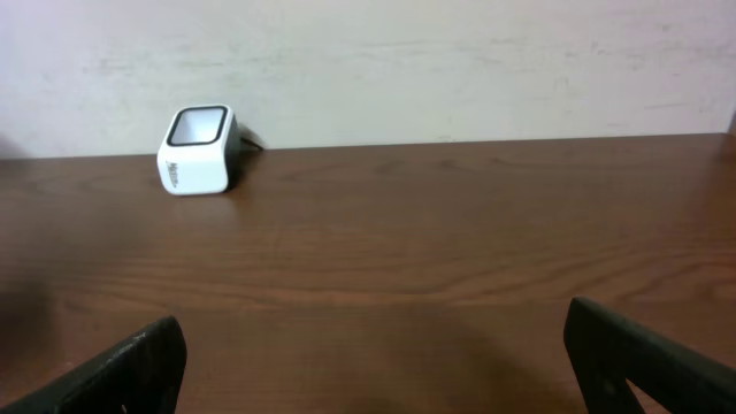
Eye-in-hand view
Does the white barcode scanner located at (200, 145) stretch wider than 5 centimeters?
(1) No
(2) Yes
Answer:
(2)
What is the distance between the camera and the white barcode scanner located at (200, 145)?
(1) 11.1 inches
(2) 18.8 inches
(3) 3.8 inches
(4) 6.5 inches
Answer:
(2)
